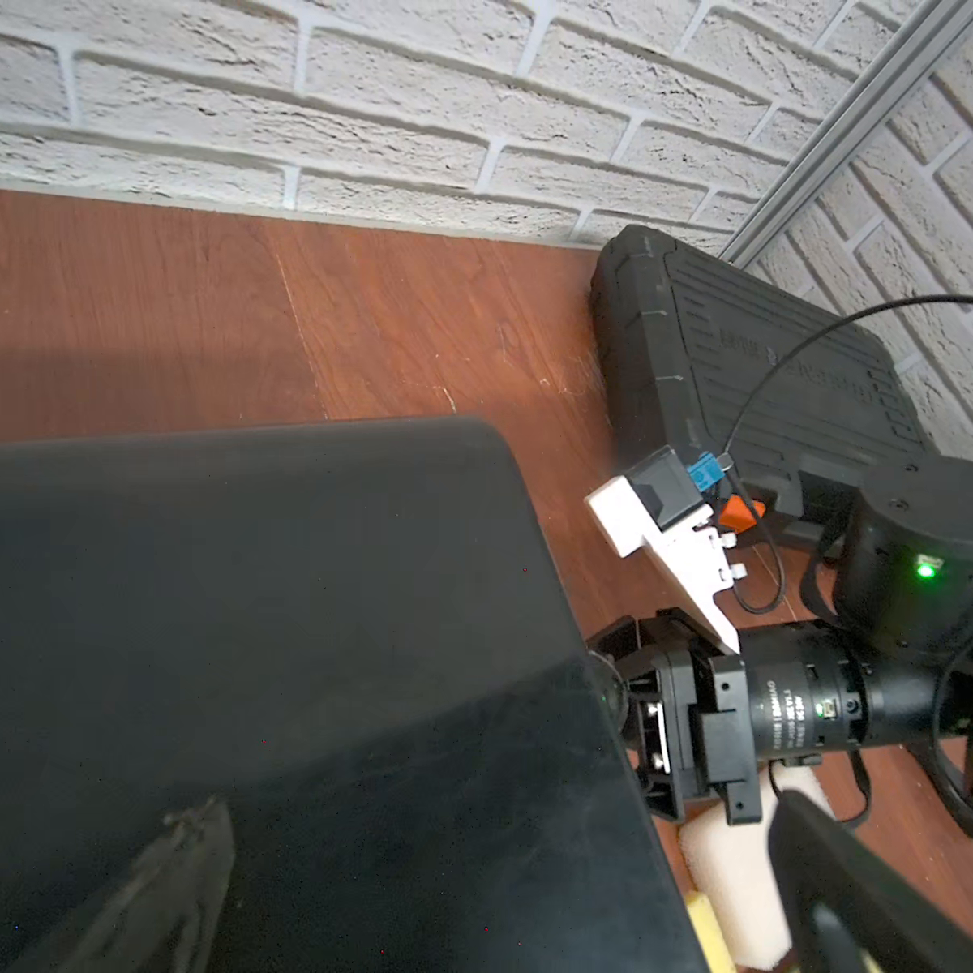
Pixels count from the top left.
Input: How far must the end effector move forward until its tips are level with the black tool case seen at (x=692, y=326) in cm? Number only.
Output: 40.6
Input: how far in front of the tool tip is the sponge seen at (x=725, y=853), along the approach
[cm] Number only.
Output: 13.6
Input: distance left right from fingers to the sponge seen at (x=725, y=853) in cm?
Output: 12.9 to the right
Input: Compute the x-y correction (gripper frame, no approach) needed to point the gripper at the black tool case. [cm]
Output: 15.7 to the right and 0.5 up
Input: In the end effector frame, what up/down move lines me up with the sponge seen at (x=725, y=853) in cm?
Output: 22.8 down
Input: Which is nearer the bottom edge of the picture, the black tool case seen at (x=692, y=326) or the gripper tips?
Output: the gripper tips
